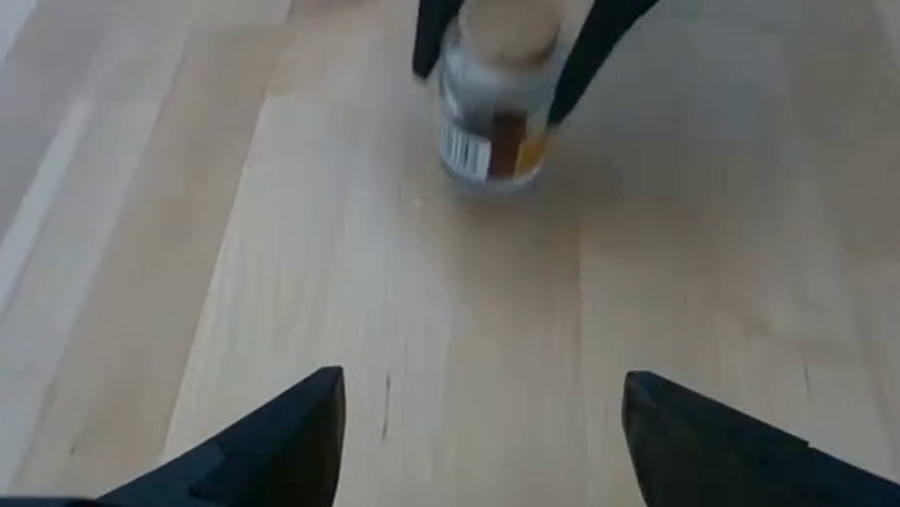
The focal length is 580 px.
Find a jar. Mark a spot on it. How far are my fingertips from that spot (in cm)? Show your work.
Where the fingertips would meet: pixel (470, 397), depth ≈ 11.0 cm
Jar: pixel (502, 58), depth ≈ 16.4 cm
Ahead = object depth - fingertip depth = 16.4 - 11.0 = 5.4 cm
Right of the fingertips ≈ 1.4 cm
Down from the fingertips ≈ -8.6 cm
Straight-line distance = sqrt(ahead^2 + right^2 + down^2) = sqrt(5.4^2 + 1.4^2 + (-8.6)^2) = 10.3 cm
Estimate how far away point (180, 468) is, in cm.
6.7
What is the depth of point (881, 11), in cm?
26.8
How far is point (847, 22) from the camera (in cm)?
26.6
